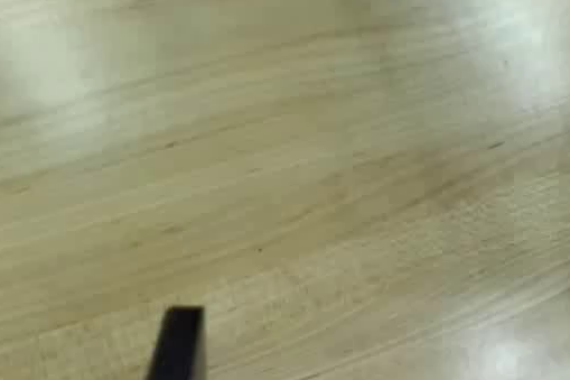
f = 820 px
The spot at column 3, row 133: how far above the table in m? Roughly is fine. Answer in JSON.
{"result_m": 0.00}

